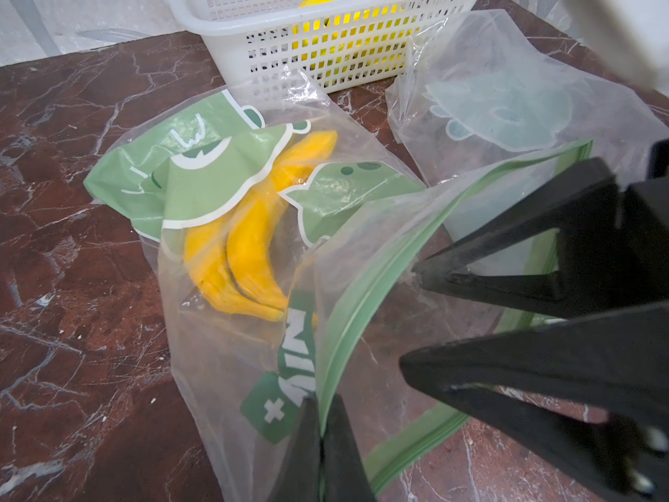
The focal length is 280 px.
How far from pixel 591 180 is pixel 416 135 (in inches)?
8.98

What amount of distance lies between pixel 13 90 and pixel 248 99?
0.311m

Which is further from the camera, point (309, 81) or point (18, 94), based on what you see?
point (18, 94)

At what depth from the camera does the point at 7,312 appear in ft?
0.678

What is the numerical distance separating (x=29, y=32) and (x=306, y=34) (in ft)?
1.376

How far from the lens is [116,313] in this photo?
0.695 ft

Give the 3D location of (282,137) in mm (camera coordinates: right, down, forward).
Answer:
(-39, -79, 208)

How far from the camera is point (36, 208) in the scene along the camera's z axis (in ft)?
0.825

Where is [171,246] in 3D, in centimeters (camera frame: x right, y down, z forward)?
(-11.4, -0.3, 19.1)

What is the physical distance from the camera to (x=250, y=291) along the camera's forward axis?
185 mm

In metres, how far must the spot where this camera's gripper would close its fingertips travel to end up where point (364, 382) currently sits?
0.115

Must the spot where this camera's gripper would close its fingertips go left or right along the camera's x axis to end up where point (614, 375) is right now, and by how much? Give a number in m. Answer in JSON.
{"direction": "right", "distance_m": 0.065}

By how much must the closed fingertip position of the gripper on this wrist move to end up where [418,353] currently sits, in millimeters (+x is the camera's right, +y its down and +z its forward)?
(34, -15, 9)

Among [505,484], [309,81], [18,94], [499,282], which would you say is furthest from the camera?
[18,94]

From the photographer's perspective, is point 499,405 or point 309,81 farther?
point 309,81

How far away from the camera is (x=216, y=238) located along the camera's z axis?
0.184m

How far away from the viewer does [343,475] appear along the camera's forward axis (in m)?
0.064

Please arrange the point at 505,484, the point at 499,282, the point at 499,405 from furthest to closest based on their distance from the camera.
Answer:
1. the point at 505,484
2. the point at 499,282
3. the point at 499,405

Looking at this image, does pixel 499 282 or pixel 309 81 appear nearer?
pixel 499 282

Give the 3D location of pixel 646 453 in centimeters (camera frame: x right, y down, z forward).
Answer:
(8.2, 5.0, 7.8)

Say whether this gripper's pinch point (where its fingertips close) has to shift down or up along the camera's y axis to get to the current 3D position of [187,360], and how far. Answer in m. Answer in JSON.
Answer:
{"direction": "down", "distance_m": 0.021}

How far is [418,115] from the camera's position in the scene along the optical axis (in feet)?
1.041

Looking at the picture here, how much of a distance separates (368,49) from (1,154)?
0.405m

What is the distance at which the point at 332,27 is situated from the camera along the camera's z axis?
26.4cm

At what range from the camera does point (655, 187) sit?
3.54 inches

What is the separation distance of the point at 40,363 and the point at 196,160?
17.7 centimetres

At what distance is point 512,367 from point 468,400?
0.095 ft
